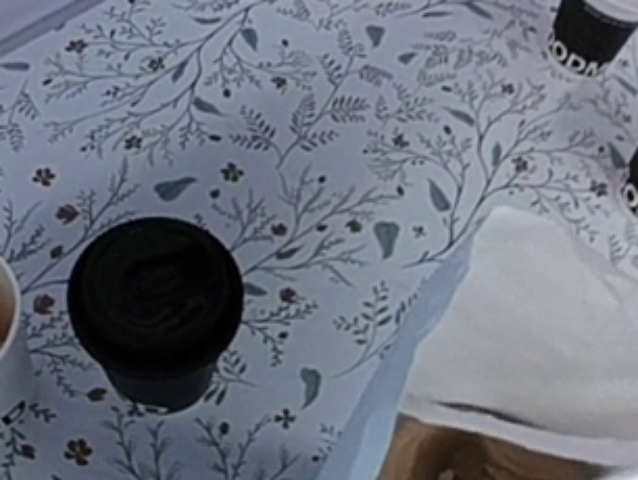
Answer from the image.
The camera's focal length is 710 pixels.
Which is the closer of the two, the point at (x=101, y=309) or the point at (x=305, y=349)?
(A) the point at (x=101, y=309)
(B) the point at (x=305, y=349)
(A)
Which is the closer of the two, the point at (x=290, y=218) or the point at (x=130, y=393)?
(A) the point at (x=290, y=218)
(B) the point at (x=130, y=393)
(B)
Which is the closer of the two, the point at (x=614, y=36) or the point at (x=17, y=230)?
(A) the point at (x=17, y=230)
(B) the point at (x=614, y=36)
(A)
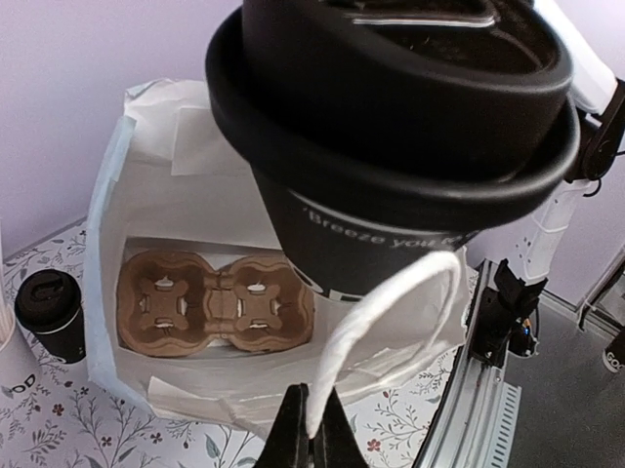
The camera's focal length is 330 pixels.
Which is the closer of the two, the point at (x=89, y=451) or the point at (x=455, y=399)?
(A) the point at (x=455, y=399)
(B) the point at (x=89, y=451)
(B)
Which is the closer of the two, the point at (x=23, y=291) or the point at (x=508, y=329)?
(A) the point at (x=508, y=329)
(B) the point at (x=23, y=291)
(B)
Which is the closer of the two, the point at (x=41, y=126) or the point at (x=210, y=19)?
(A) the point at (x=41, y=126)
(B) the point at (x=210, y=19)
(A)
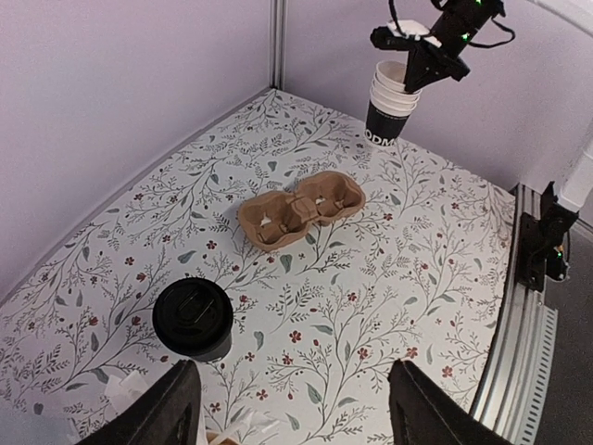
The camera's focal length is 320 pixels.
Which is the closer of the two, the point at (x=460, y=65) or the point at (x=163, y=26)?
(A) the point at (x=460, y=65)
(B) the point at (x=163, y=26)
(A)
Which is the closer of the two, the point at (x=333, y=359) or the point at (x=447, y=148)?
(A) the point at (x=447, y=148)
(B) the point at (x=333, y=359)
(B)
